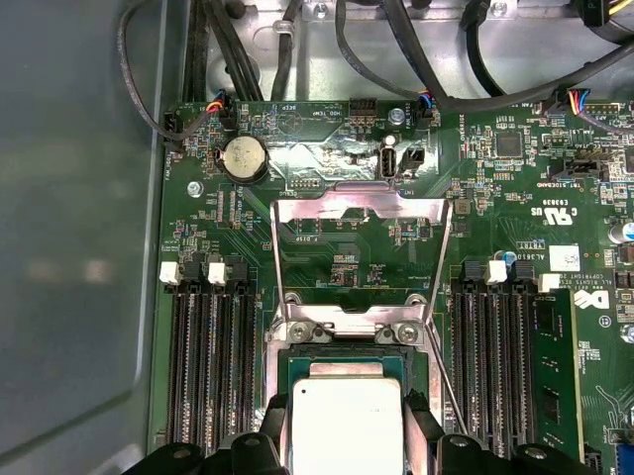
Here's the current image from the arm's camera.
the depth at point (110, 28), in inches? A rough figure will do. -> About 6 in from the camera.
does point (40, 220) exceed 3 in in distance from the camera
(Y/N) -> Y
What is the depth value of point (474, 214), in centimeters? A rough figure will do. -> Depth: 18 cm.
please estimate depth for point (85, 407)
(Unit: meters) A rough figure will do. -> 0.13 m, roughly.
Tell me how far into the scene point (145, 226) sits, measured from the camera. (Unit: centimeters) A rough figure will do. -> I'd say 18 cm.
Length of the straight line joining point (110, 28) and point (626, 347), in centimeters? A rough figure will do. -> Approximately 25 cm.
